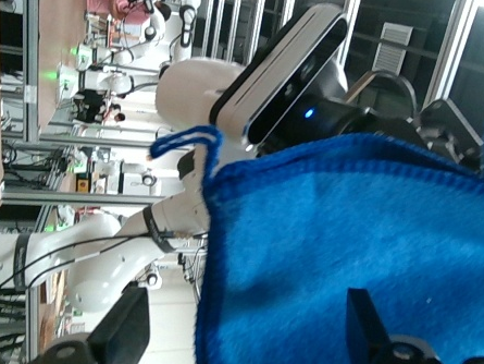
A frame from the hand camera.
Would you say pixel (301, 59) lies more than 50 centimeters from where the camera is? Yes or no?
Answer: No
Need depth of the towel at pixel (380, 221) from the camera. In cm, please.
Answer: 16.3
Quick one: how much further out is pixel (198, 87) than pixel (465, 291) in cm?
Answer: 17.7
